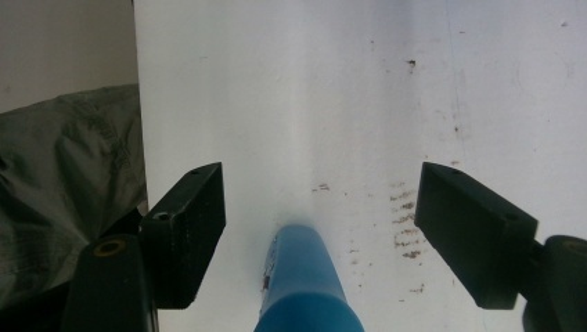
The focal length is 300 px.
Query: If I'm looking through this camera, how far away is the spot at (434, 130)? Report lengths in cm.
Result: The camera is 28.3 centimetres from the spot at (434, 130).
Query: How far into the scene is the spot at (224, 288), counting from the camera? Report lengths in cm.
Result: 27.6 centimetres from the camera.
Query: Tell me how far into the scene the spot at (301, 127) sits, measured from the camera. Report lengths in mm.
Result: 281 millimetres or so.
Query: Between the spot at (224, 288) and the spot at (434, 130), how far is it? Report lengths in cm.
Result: Best guess: 24.4 centimetres.
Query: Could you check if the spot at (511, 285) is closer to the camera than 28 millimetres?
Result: no
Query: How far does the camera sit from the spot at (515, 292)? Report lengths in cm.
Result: It's 6.9 centimetres away.
